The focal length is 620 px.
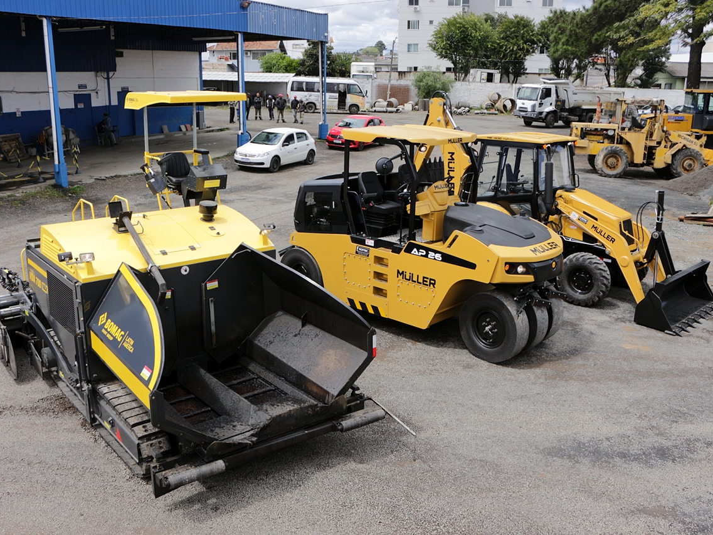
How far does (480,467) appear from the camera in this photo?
17.8ft

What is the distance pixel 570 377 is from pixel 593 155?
16.7 metres

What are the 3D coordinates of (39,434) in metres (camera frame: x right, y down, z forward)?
(-2.90, 1.53, 5.65)

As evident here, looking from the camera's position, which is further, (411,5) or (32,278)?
(411,5)

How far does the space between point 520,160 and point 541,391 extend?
13.6 feet

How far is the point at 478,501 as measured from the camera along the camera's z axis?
496 centimetres

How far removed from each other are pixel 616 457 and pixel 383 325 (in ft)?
12.3

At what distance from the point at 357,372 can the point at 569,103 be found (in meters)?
35.9

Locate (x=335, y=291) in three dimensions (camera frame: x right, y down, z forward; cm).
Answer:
(-29, 33, 867)

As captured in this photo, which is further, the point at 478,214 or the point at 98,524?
the point at 478,214

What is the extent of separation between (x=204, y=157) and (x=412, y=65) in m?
63.9

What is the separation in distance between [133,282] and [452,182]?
23.3ft

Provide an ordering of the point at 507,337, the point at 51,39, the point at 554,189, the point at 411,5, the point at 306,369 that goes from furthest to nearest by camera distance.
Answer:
the point at 411,5, the point at 51,39, the point at 554,189, the point at 507,337, the point at 306,369

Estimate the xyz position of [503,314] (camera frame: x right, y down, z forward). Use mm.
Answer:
(1718, 551, 7317)

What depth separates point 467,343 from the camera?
25.4 feet

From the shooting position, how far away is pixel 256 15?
76.4ft

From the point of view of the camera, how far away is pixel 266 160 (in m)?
20.3

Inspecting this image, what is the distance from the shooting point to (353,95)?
40877 millimetres

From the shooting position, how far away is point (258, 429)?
486 cm

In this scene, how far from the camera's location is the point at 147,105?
8.22m

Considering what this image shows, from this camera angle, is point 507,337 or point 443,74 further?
point 443,74

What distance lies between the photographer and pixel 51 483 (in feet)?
16.3

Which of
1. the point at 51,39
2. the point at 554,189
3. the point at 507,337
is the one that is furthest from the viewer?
the point at 51,39
